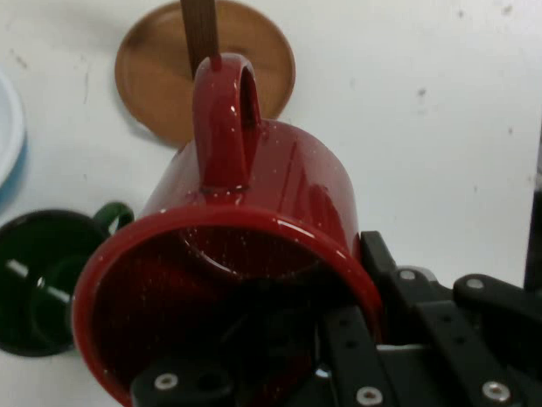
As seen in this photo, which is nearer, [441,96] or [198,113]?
[198,113]

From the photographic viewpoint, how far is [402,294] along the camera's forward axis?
0.444 ft

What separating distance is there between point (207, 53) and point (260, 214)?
0.953ft

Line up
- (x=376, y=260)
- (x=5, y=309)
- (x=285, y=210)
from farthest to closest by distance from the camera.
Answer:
(x=5, y=309), (x=376, y=260), (x=285, y=210)

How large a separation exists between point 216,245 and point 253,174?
0.251 feet

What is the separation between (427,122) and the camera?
46.0 centimetres

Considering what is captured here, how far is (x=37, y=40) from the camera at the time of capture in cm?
46.4

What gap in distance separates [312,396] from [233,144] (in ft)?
0.209

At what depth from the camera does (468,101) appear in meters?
0.470

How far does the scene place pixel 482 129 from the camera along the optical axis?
1.509 ft

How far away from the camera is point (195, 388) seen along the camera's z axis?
0.108m

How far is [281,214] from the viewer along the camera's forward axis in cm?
13.1

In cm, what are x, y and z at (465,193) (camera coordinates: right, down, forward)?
(15.9, -0.8, 43.7)

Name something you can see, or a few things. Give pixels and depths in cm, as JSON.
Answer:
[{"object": "dark green cup", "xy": [38, 294], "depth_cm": 36.4}]

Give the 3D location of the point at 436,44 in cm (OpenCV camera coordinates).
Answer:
(15.3, -14.7, 49.2)

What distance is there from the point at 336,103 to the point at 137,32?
0.590 ft

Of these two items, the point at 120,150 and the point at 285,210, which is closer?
the point at 285,210

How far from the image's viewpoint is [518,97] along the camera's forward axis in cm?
47.5
